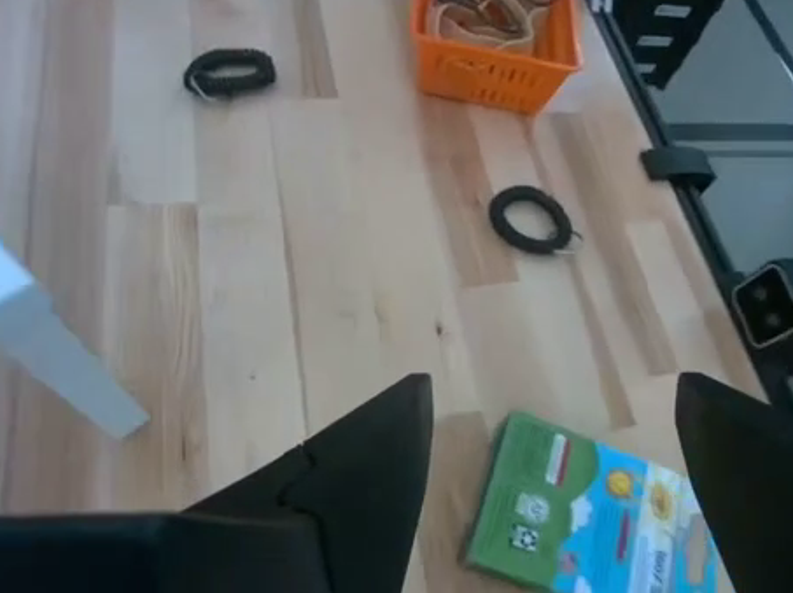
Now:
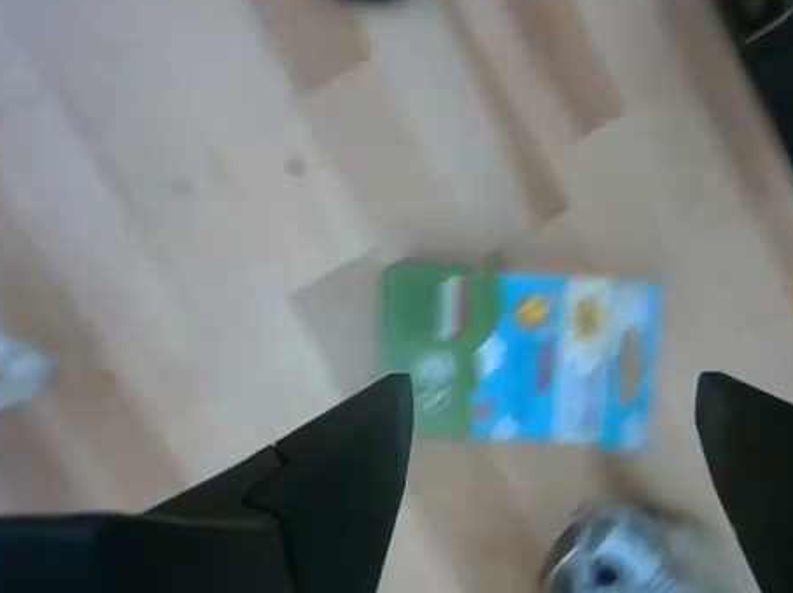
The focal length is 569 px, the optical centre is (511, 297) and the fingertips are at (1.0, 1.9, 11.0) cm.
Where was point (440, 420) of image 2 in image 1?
[530, 560]
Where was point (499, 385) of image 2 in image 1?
[584, 543]
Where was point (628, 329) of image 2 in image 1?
[692, 517]
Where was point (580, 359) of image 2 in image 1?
[651, 538]
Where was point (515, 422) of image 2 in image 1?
[594, 584]
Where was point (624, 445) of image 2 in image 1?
out of view
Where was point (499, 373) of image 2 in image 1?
[585, 531]
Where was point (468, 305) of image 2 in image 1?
[567, 462]
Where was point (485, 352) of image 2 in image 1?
[575, 507]
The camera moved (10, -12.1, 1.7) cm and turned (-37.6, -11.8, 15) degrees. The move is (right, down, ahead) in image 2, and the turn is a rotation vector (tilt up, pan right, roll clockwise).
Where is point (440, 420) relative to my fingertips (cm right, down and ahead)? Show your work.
In image 1: (530, 560)
Lens distortion: small
With the camera's turn undone = (530, 560) rotated by (37.6, 11.8, -15) degrees = (664, 143)
Shift in y = 143 - 420 = -277 px
Pixels from centre = 143 - 297 = -154 px
Depth = (focal length * move down - pixels from centre * move ahead) / shift = (569 * (-12.1) - (-154) * 1.7) / (-277) = (-6884.9 - (-261.8)) / (-277) = -6623.1 / (-277) = 23.9 cm
Right of the camera = (x - centre x) * depth / focal length = (440 - 511) * 23.9 / 569 = -3.0 cm
Down from the camera = (y - centre y) * depth / focal length = (420 - 297) * 23.9 / 569 = 5.2 cm
From the fingertips = (right, down, depth) - fingertips = (-3.0, 5.2, 23.9) - (1.0, 1.9, 11.0) = (-4.0, 3.3, 12.9) cm
Between the fingers? no
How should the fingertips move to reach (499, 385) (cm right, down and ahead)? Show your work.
In image 1: (584, 543)
Lens distortion: small
With the camera's turn undone = (584, 543) rotated by (37.6, 11.8, -15) degrees = (718, 114)
Shift in y = 114 - 385 = -271 px
Pixels from centre = 114 - 297 = -183 px
Depth = (focal length * move down - pixels from centre * move ahead) / shift = (569 * (-12.1) - (-183) * 1.7) / (-271) = (-6884.9 - (-311.1)) / (-271) = -6573.8 / (-271) = 24.3 cm
Right of the camera = (x - centre x) * depth / focal length = (499 - 511) * 24.3 / 569 = -0.5 cm
Down from the camera = (y - centre y) * depth / focal length = (385 - 297) * 24.3 / 569 = 3.8 cm
From the fingertips = (right, down, depth) - fingertips = (-0.5, 3.8, 24.3) - (1.0, 1.9, 11.0) = (-1.5, 1.9, 13.3) cm
Between the fingers? no
